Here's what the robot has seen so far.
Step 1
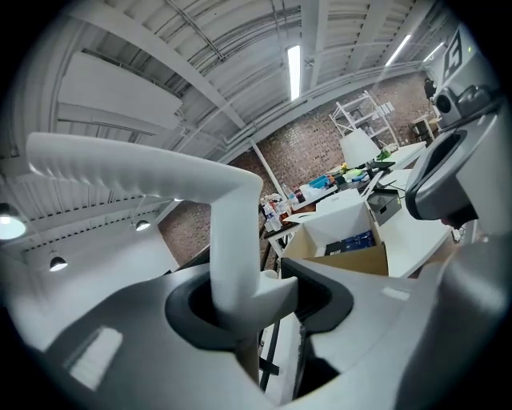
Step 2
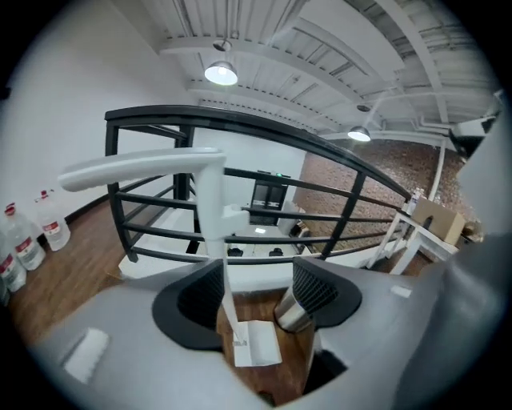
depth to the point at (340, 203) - 3.92 m.
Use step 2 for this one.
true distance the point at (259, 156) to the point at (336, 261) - 5.50 m.
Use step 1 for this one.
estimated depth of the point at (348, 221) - 0.37 m.
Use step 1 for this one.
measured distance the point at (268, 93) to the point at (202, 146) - 2.17 m.
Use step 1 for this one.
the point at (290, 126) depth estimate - 2.91 m.
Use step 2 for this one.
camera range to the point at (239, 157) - 5.56 m.
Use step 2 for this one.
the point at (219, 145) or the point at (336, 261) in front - The point at (336, 261).
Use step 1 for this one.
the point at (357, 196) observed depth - 0.47 m.
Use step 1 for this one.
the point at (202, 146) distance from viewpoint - 3.03 m.
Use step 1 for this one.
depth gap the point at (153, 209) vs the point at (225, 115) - 2.35 m.
